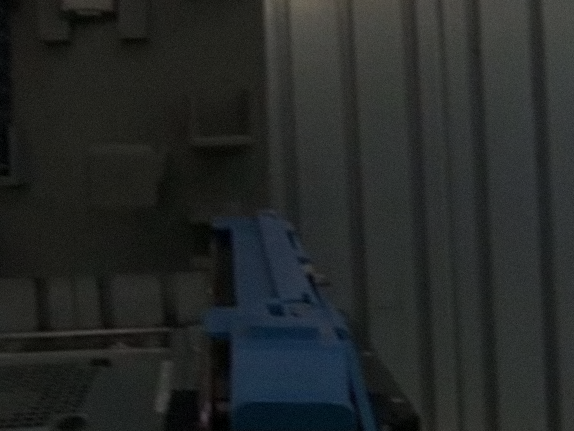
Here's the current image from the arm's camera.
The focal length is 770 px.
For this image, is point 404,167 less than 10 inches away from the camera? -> no
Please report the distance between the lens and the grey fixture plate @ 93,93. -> From the viewpoint of this photo, the grey fixture plate @ 93,93 is 17.9 inches away.
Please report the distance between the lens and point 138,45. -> In this image, the depth of point 138,45 is roughly 17.8 inches.
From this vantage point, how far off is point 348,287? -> The camera is separated from point 348,287 by 19.5 inches.
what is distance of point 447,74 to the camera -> From the lens, point 447,74 is about 19.1 inches away.
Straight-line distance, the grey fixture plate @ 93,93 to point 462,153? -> The real-world distance between the grey fixture plate @ 93,93 and point 462,153 is approximately 9.2 inches.
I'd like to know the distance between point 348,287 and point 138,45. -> The distance separating point 348,287 and point 138,45 is roughly 7.9 inches.
